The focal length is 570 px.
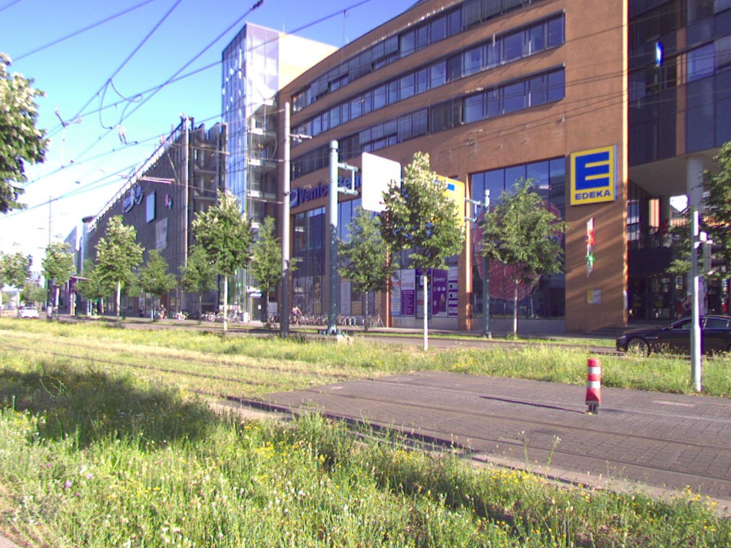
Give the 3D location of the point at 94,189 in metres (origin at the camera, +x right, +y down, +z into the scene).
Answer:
(-9.53, -2.89, 20.17)

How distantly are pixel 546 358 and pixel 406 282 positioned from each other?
27902mm

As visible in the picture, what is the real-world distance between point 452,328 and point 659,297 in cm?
1303

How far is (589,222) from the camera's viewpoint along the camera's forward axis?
108ft

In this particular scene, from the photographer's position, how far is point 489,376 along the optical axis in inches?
530

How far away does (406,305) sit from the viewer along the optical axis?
4283 cm

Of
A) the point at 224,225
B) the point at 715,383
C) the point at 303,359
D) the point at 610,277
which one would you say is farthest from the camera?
the point at 610,277

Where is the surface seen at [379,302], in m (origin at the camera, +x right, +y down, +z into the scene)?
(1.10, 2.18, 45.12)

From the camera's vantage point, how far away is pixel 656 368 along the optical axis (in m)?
13.4

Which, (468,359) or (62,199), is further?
(62,199)

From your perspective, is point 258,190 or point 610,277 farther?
point 258,190

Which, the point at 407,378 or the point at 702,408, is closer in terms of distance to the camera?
the point at 702,408

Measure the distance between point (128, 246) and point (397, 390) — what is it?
87.1ft

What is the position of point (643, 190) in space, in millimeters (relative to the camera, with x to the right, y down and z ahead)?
(20100, -5826, 41583)

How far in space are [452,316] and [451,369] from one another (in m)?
25.4

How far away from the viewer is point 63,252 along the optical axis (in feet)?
137

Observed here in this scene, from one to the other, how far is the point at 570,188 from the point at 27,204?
30.0 m

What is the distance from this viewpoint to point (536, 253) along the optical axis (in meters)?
28.0

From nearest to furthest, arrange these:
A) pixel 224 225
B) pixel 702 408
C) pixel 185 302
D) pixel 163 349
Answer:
pixel 702 408, pixel 163 349, pixel 224 225, pixel 185 302

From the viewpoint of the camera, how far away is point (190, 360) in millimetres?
17763

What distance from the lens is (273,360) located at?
18.0m

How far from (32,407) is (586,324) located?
30261mm

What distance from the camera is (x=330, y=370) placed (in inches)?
582
